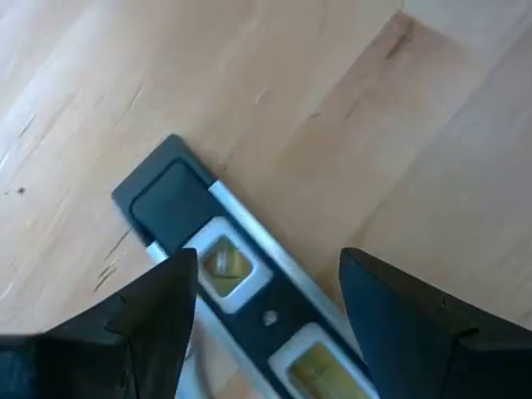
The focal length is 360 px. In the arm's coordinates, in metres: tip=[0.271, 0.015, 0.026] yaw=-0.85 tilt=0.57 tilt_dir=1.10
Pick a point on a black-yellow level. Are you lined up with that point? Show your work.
Black-yellow level: pixel (215, 255)
Where the gripper would land: (285, 265)
Error right in the picture ≈ -0.027 m
Error up in the picture ≈ 0.004 m
Picture right, in the arm's axes = (cos(yaw), sin(yaw)) = (cos(-0.85), sin(-0.85)) = (0.660, -0.751)
Picture up, in the arm's axes = (-sin(yaw), cos(yaw)) = (0.751, 0.660)
Move = error right × picture right + error up × picture up = -0.027 × (0.660, -0.751) + 0.004 × (0.751, 0.660) = (-0.015, 0.023) m
Target = tip + move = (0.271, 0.015) + (-0.015, 0.023) = (0.256, 0.038) m
Length of the move = √((-0.015)² + 0.023²) = 0.027 m
Lined up (within 0.02 m)? 0.027 ≥ 0.02, so no
